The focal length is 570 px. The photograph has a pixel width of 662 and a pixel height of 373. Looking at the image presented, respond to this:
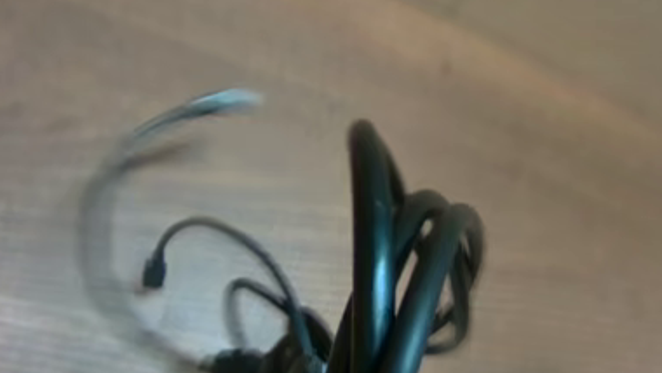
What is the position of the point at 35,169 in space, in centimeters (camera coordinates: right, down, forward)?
(-17.9, -1.0, 35.0)

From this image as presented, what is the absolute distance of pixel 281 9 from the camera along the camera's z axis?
491 mm

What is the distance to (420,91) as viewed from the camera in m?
0.528

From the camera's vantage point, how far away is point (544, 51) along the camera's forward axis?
63.0 centimetres

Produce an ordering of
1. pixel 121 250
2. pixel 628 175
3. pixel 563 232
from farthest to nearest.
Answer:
pixel 628 175
pixel 563 232
pixel 121 250

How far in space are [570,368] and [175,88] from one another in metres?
0.397

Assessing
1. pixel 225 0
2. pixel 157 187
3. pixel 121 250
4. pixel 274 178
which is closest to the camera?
pixel 121 250

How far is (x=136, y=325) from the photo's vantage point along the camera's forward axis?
0.340m

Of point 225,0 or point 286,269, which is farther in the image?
point 225,0

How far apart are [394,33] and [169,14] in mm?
212

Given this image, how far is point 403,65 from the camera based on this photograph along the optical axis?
0.531 metres

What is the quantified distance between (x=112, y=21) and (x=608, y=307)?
1.628ft

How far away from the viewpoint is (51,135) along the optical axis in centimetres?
36.3

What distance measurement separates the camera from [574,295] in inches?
20.13

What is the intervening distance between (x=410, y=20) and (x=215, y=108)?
0.241 metres

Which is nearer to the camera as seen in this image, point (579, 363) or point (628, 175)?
point (579, 363)

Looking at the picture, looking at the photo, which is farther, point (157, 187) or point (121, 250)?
point (157, 187)

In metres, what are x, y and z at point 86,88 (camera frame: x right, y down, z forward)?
(-0.163, -0.066, 0.386)

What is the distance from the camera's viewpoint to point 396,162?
48.0cm

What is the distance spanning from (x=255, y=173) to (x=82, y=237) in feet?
0.406

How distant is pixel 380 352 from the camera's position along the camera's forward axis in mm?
76

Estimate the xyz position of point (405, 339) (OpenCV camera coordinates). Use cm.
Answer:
(1.0, 2.0, 7.6)

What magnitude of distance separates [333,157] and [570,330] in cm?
26.2
